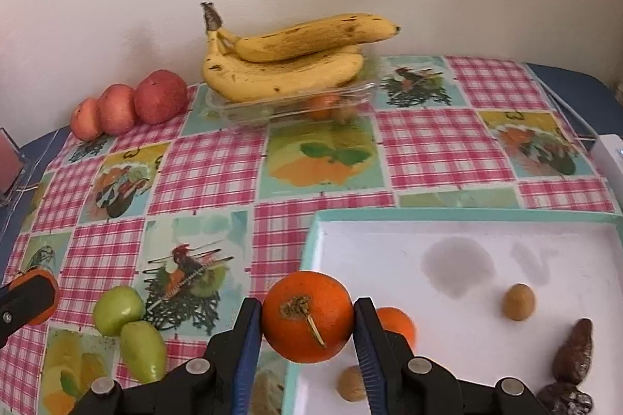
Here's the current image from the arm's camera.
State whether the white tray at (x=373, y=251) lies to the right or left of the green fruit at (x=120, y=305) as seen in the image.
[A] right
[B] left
A
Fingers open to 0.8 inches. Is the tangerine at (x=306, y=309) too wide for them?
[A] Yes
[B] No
A
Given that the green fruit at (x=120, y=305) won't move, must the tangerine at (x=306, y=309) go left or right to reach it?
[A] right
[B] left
B
